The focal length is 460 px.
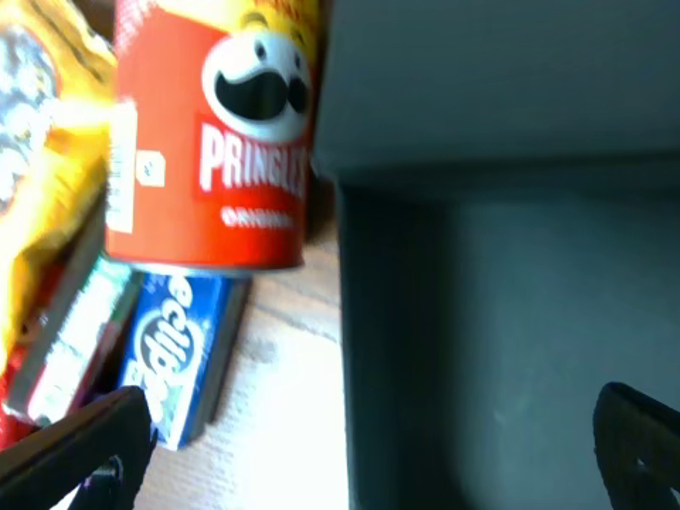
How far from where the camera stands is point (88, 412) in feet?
0.28

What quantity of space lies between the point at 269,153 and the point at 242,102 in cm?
1.7

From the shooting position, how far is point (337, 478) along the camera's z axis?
0.20m

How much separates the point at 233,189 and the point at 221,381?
0.11 metres

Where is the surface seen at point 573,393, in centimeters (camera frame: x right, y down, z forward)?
(8.8, 5.2, 16.8)

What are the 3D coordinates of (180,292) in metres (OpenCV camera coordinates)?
(-0.064, 0.015, 0.189)

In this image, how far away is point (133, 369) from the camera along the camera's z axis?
0.20 meters

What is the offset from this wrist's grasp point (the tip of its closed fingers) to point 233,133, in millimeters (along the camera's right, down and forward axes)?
(-36, -70, 41)

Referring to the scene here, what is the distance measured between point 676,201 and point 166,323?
0.20 meters

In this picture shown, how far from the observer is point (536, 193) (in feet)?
0.54

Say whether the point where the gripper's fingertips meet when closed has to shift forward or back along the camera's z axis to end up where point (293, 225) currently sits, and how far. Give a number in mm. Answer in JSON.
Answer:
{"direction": "forward", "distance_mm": 59}

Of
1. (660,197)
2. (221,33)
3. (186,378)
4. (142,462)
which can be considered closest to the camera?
(142,462)

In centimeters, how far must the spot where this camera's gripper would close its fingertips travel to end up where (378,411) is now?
9.2

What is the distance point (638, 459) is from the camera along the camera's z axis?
73 mm

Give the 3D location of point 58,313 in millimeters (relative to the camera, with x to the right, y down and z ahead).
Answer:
(-118, 25, 200)

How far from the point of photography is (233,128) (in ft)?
0.45

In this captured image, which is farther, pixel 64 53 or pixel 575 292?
pixel 64 53

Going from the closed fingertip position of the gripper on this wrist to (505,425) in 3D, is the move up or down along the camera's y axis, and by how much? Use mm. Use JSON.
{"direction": "down", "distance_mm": 32}

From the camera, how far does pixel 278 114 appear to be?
0.14 meters

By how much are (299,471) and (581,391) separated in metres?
0.12

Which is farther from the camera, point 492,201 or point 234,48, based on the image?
point 492,201

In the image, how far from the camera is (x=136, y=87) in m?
0.14

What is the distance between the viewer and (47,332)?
7.88 inches

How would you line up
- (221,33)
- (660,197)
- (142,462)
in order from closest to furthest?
(142,462), (221,33), (660,197)

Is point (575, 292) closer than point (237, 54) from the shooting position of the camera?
No

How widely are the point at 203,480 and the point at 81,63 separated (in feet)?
0.62

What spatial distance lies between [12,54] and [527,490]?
281mm
